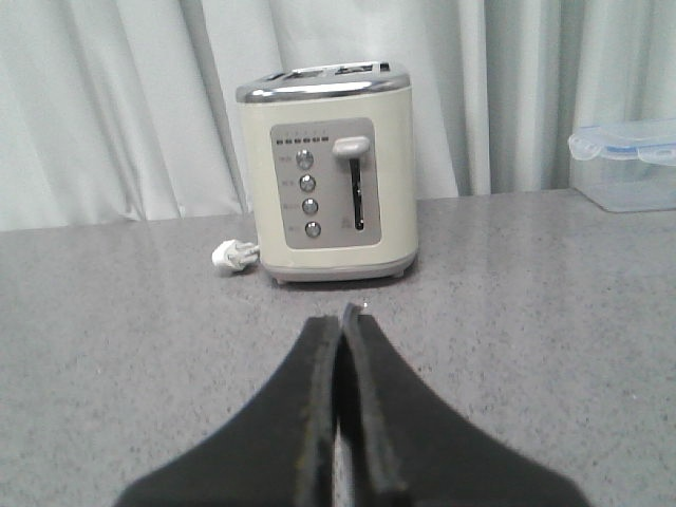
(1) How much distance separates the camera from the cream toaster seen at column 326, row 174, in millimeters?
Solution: Around 423 millimeters
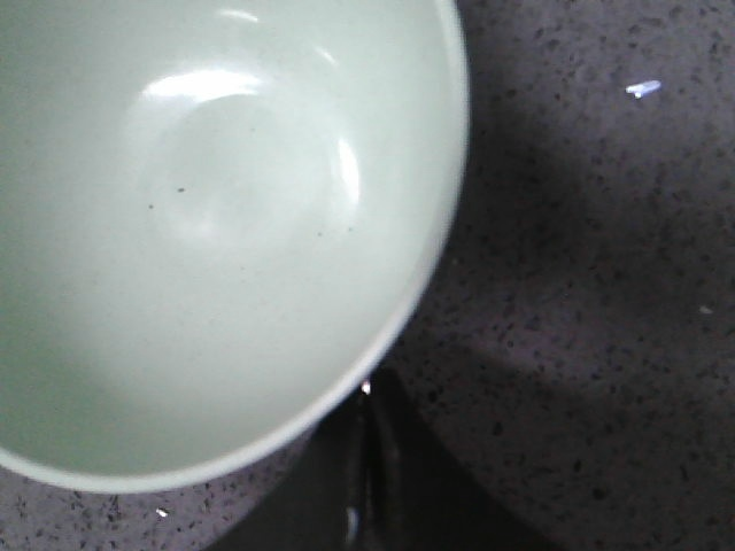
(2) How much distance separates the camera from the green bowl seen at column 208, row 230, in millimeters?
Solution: Around 151 millimeters
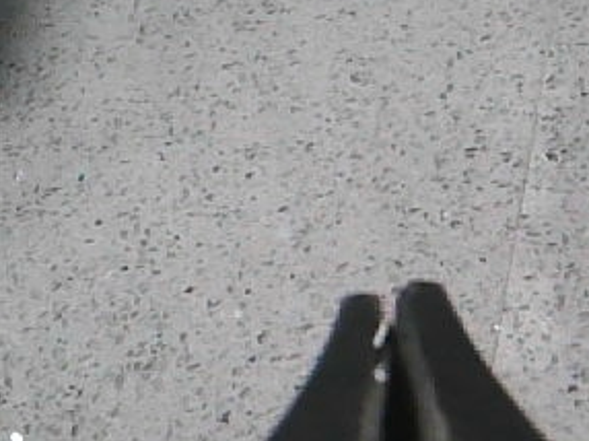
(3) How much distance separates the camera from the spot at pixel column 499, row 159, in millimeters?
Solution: Around 274 millimeters
